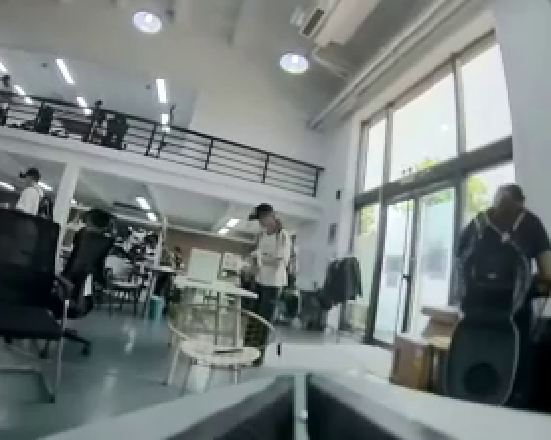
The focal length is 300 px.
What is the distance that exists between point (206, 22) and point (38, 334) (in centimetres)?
622.4

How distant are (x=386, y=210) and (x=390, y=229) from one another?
12.87 inches

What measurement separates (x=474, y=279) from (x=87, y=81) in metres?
8.273

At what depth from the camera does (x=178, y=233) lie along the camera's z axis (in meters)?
7.639

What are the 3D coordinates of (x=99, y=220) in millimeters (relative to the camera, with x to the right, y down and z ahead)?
(-1351, -5, 2114)

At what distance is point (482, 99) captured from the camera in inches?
120.84

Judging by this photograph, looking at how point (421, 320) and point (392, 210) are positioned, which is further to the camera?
point (392, 210)

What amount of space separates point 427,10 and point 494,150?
2.059m

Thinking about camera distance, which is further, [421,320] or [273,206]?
[273,206]

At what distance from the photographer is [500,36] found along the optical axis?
2.493 metres

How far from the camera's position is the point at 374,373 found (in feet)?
8.954

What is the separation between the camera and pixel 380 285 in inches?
170.59

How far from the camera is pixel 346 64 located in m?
5.192

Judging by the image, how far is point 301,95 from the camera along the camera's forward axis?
20.905 ft

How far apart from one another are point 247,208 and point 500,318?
17.545ft

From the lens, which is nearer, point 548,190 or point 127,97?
point 548,190

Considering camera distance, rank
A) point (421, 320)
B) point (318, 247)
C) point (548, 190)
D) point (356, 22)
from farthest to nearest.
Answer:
point (318, 247) → point (356, 22) → point (421, 320) → point (548, 190)

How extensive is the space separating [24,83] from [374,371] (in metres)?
9.883

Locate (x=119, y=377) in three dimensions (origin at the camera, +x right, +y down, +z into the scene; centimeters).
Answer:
(-105.8, 105.7, 173.9)

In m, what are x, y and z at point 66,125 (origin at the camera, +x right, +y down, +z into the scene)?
(-4.243, -1.931, 5.235)

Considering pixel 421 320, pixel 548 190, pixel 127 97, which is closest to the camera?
pixel 548 190

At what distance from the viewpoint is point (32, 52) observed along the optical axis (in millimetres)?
4875

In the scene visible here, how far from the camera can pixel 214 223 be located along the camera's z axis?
7594 mm
